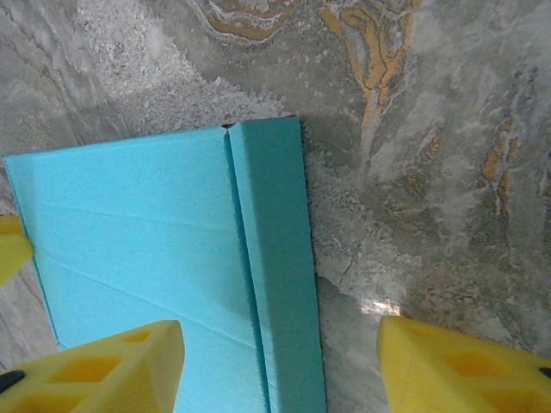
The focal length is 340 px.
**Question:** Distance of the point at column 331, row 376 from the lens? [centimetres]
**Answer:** 12.3 cm

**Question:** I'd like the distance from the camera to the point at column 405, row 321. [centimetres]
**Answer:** 8.6 cm

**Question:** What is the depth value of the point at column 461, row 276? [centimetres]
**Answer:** 8.7 cm

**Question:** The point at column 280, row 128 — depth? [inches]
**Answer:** 3.7 in

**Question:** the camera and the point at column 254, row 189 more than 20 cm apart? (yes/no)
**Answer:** No

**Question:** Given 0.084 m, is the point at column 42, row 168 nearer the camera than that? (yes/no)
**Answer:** No

